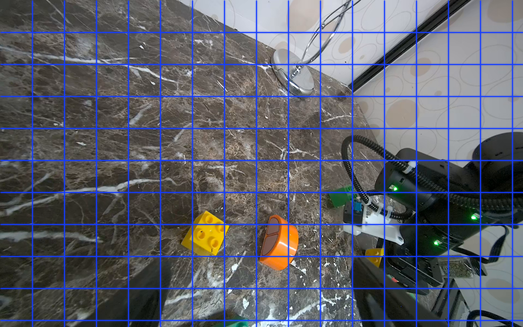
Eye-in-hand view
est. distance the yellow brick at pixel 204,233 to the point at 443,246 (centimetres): 32.1
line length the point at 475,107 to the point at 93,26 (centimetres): 93.7
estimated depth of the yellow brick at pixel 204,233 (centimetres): 18.3
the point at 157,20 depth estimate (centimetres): 31.9
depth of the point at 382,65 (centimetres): 72.8
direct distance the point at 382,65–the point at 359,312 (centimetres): 89.1
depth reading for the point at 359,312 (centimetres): 8.8
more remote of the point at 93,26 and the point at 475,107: point at 475,107
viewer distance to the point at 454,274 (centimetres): 47.8
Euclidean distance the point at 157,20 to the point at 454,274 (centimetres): 87.2
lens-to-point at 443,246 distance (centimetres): 25.2
